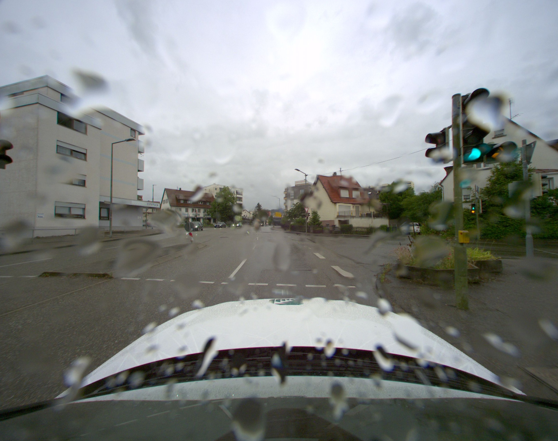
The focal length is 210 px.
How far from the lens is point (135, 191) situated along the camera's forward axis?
29.6 meters

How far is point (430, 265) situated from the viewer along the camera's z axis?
196 inches

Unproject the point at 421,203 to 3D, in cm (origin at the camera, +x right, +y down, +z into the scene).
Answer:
(1751, -197, 2635)

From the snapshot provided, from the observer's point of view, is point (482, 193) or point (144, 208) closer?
point (482, 193)

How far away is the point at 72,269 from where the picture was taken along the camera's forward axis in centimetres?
595

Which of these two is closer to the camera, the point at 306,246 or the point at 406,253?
the point at 406,253

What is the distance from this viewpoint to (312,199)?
35.9m

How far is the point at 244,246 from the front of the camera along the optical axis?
13022mm

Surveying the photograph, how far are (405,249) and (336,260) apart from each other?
2.90 m

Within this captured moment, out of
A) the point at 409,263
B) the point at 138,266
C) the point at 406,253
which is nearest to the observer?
the point at 409,263

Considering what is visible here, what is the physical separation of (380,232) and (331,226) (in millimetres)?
8507

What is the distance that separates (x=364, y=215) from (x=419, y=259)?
1124 inches

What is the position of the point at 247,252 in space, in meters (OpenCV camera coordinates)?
(-1.78, 1.62, 10.42)

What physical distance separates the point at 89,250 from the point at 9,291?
794 cm

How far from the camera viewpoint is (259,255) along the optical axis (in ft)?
31.6

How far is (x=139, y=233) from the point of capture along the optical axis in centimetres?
2274

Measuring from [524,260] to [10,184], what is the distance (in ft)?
117

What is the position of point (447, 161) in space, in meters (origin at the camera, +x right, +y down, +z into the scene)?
(2.93, -1.02, 3.71)

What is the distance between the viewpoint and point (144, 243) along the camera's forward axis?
1449 cm

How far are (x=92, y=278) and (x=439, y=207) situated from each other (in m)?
31.2

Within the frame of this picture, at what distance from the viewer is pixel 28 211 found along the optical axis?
1851 cm

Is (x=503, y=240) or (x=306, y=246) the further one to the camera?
(x=503, y=240)

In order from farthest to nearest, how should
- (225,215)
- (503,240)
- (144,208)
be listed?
(225,215)
(144,208)
(503,240)
